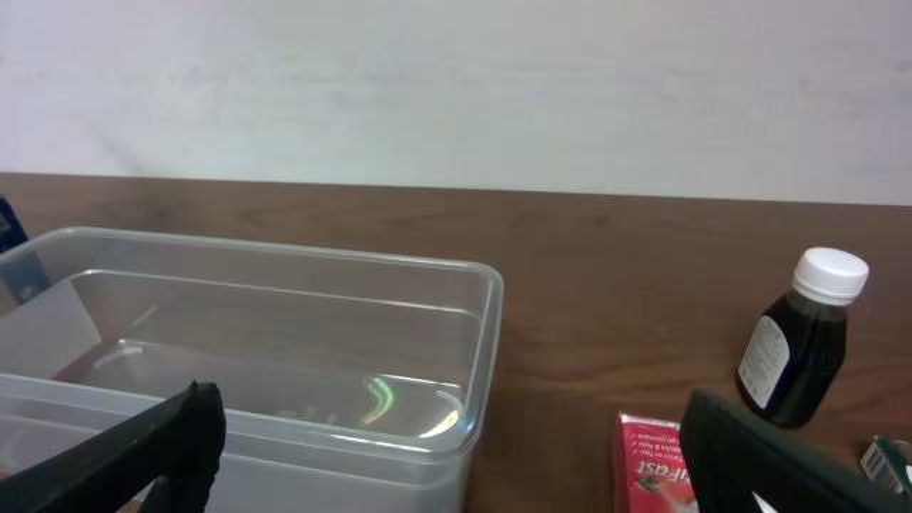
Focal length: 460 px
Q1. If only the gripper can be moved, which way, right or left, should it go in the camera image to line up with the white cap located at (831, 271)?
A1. right

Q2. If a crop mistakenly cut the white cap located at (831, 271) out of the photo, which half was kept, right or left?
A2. left

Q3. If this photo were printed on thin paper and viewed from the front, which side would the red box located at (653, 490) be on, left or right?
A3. right

